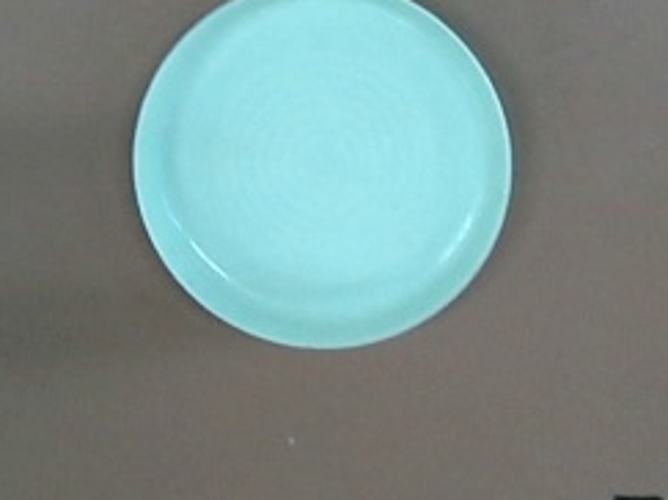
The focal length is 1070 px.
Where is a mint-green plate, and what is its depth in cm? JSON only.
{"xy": [320, 135], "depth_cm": 53.4}
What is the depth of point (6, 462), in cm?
56.5
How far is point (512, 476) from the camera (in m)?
0.567
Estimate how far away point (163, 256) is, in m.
0.542
